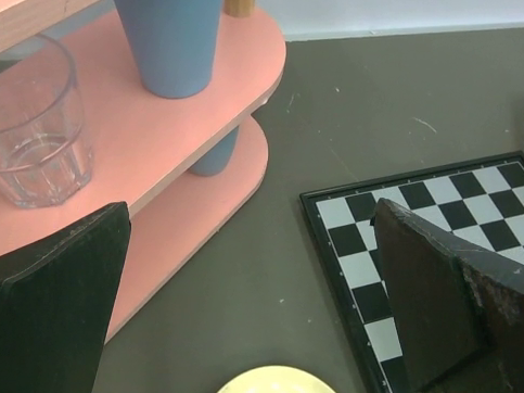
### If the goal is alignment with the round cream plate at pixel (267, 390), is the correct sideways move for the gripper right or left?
Right

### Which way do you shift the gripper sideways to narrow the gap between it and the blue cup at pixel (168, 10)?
Left

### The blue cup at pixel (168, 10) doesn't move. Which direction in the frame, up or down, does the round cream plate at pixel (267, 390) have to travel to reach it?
Up

